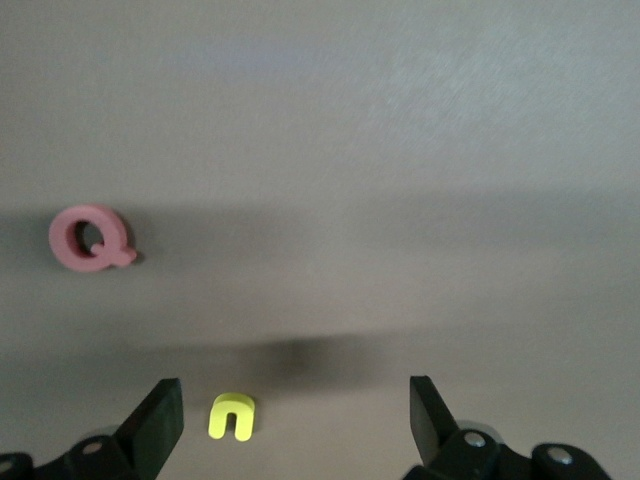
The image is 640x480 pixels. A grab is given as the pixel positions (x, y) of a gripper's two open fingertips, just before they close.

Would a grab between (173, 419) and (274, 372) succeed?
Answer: No

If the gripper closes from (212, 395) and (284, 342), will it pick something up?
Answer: No

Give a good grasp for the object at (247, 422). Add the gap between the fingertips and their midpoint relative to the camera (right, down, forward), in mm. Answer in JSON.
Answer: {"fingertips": [[193, 409], [273, 412]], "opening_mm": 44, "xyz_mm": [-49, 94, 214]}

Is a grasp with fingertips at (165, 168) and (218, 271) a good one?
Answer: No

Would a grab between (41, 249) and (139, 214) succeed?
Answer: Yes

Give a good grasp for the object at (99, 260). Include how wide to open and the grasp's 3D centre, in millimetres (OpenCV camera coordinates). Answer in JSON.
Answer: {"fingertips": [[67, 183], [121, 287]], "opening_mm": 56, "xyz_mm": [-111, -2, 189]}

